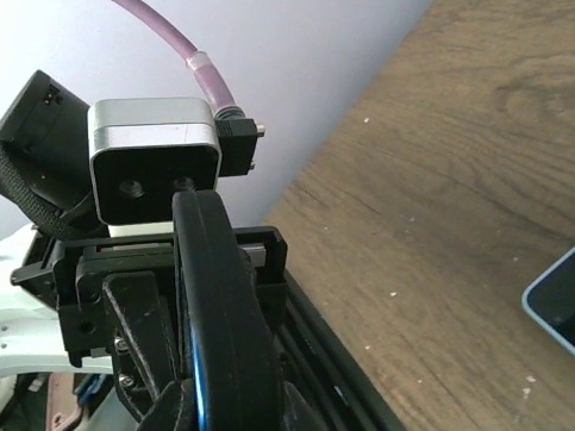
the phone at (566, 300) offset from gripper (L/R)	22.1 centimetres to the right
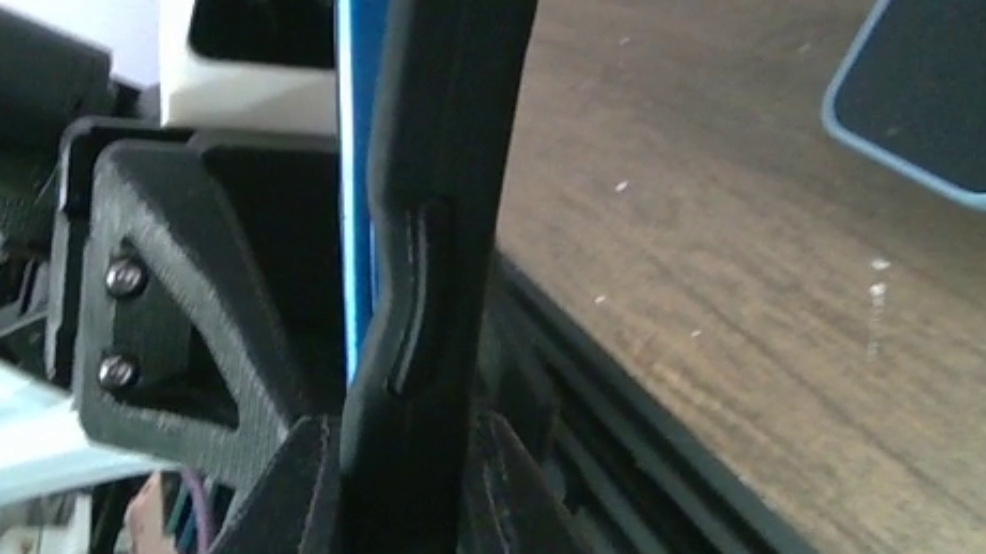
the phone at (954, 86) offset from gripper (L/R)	17.0 centimetres to the right
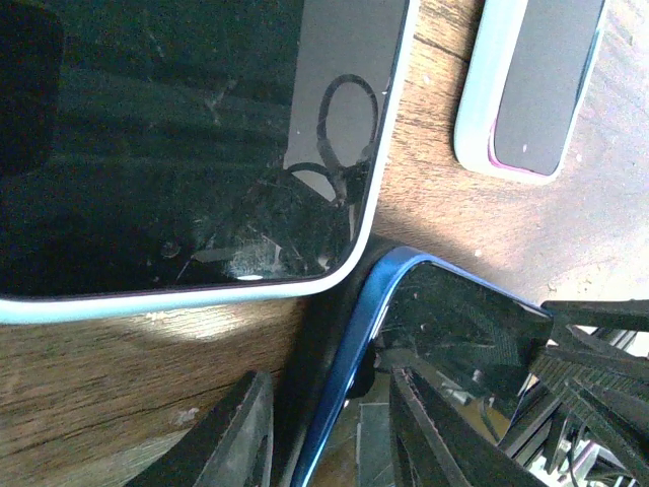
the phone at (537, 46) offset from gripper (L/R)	6.4 centimetres to the right
